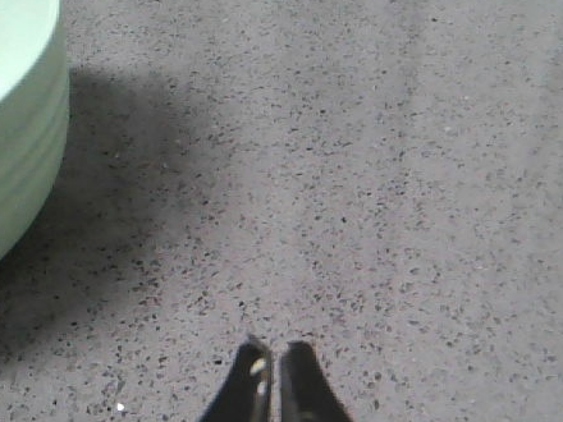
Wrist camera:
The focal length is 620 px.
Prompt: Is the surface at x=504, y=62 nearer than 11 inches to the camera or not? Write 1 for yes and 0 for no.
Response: 0

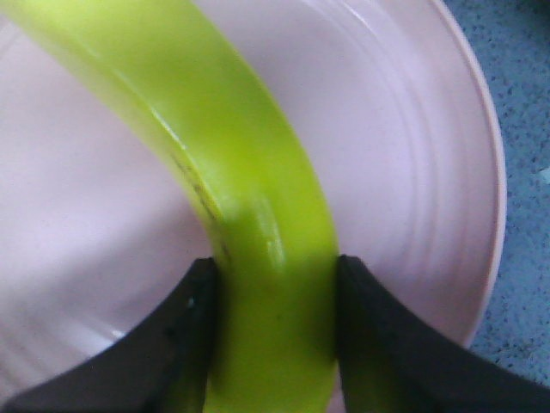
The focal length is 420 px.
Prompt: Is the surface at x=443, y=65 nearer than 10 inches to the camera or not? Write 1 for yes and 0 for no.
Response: 1

